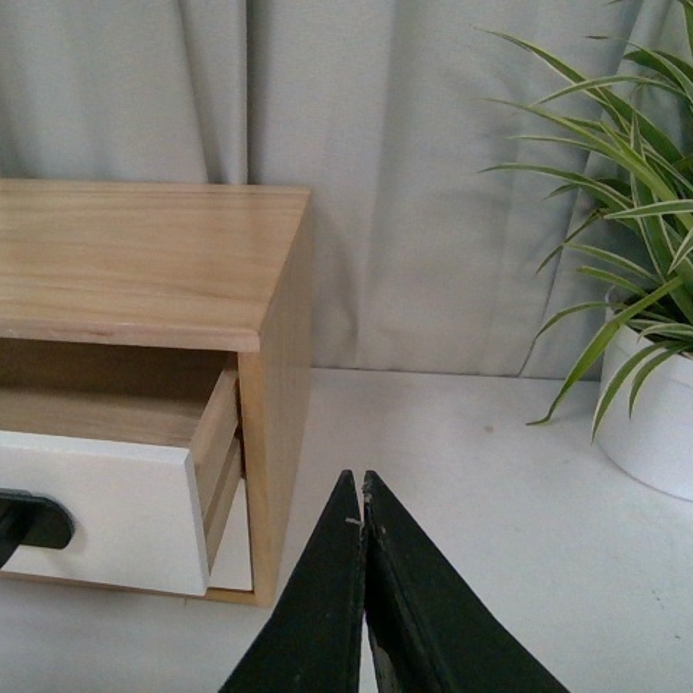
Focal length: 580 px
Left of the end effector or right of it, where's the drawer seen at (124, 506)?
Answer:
Should be left.
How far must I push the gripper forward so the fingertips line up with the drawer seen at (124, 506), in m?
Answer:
The drawer seen at (124, 506): 0.091 metres.
